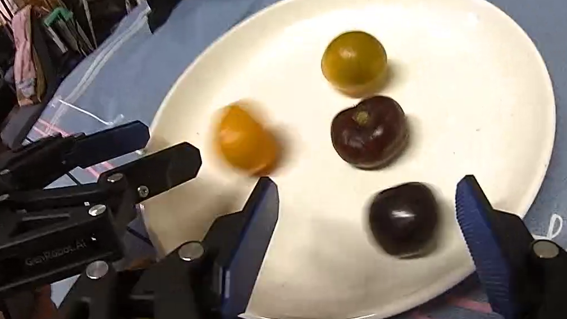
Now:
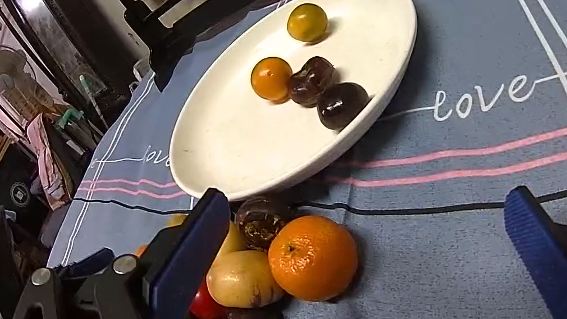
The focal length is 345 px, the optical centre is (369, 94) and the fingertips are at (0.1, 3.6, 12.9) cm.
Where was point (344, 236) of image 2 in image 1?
out of view
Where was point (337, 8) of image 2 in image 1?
[429, 21]
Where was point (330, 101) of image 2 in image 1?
[396, 208]
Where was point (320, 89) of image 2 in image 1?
[385, 156]
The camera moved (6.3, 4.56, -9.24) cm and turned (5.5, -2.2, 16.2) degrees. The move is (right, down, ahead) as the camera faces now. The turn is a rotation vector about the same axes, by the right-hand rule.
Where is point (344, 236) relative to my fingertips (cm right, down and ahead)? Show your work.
Match in image 1: out of view, so can't triangulate
Estimated depth ≈ 16.0 cm
Right of the camera ≈ -1.2 cm
Down from the camera ≈ 7.0 cm
Offset = (right, down, depth) - fingertips = (-1.2, 7.0, 16.0) - (0.1, 3.6, 12.9) = (-1.3, 3.4, 3.1) cm
Would the fingertips close on that exact spot? no
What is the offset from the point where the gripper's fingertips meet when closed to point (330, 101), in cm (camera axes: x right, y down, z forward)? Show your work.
Match in image 1: (396, 208)
Lens distortion: small
With the camera's turn undone = (396, 208) rotated by (-5.5, 2.2, -16.2) degrees = (447, 232)
Disparity in y = 232 - 101 = 131 px
Pixels from centre = 232 - 94 = 138 px
Depth = (focal length × move down - pixels from centre × move ahead) / disparity = (345 × 4.56 - 138 × (-9.24)) / 131 = (1573.2 - (-1275.12)) / 131 = 2848.32 / 131 = 21.7 cm
Right of the camera = (x - centre x) × depth / focal length = (330 - 369) × 21.7 / 345 = -2.5 cm
Down from the camera = (y - centre y) × depth / focal length = (101 - 94) × 21.7 / 345 = 0.4 cm
Offset = (right, down, depth) - fingertips = (-2.5, 0.4, 21.7) - (0.1, 3.6, 12.9) = (-2.6, -3.2, 8.8) cm
Would the fingertips close on that exact spot? no
